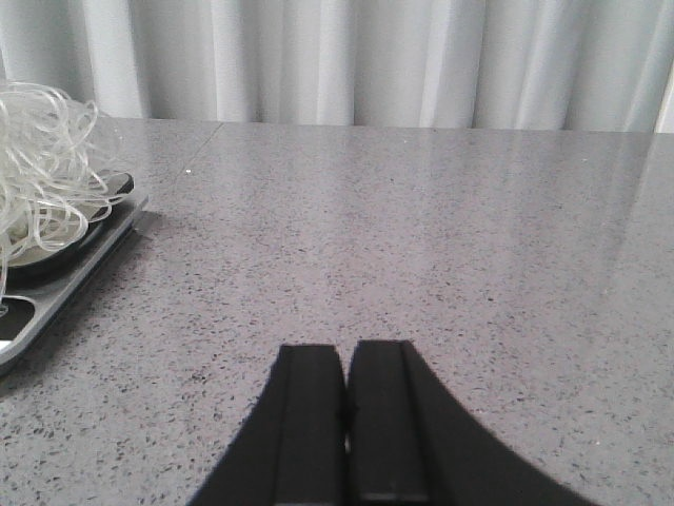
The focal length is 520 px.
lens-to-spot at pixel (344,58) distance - 66.2 centimeters
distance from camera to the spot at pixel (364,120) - 72.2 centimeters
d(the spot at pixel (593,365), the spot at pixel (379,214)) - 20.4 centimeters
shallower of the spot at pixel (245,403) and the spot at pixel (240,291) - The spot at pixel (245,403)
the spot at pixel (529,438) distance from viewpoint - 21.5 centimeters
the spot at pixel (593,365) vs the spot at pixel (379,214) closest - The spot at pixel (593,365)
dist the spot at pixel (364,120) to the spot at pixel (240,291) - 46.8 centimeters
